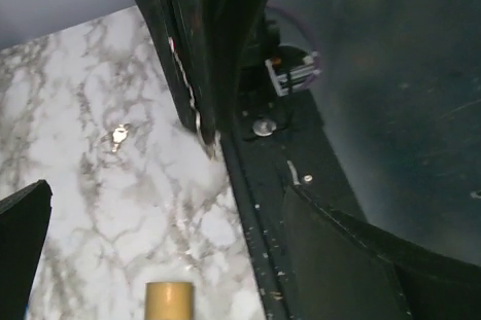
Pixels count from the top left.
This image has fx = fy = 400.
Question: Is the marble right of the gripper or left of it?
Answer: Left.

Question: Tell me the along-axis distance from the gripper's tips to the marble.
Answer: Approx. 8.0 inches.

